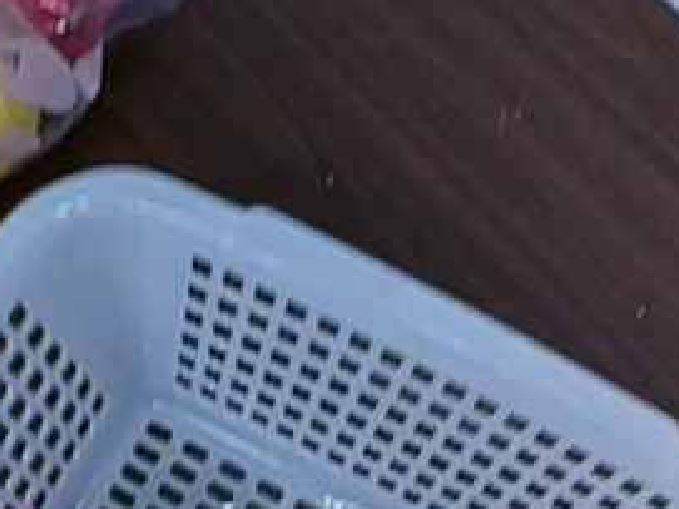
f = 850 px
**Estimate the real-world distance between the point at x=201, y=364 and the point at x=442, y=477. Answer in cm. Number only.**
9.1

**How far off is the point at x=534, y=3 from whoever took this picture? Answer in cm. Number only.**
43.6

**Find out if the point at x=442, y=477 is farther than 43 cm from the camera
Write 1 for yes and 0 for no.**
0

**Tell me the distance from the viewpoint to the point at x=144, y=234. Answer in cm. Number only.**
24.5

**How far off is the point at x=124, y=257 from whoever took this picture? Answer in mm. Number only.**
252

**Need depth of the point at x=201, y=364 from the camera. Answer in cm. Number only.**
28.7

